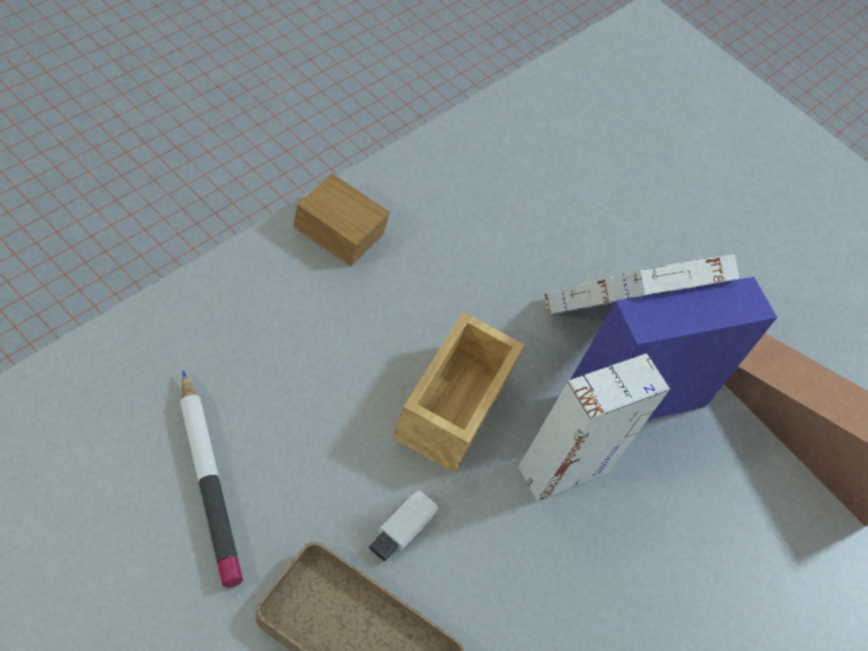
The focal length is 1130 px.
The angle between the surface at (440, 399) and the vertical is 90°.
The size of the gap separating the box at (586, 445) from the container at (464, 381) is 3.2 cm.
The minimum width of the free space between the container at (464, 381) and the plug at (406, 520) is 2.7 cm.
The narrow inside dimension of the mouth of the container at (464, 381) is 3.2 cm.
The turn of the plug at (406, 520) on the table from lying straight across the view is 51°.
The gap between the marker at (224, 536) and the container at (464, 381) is 10.8 cm.
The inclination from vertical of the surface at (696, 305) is 90°.
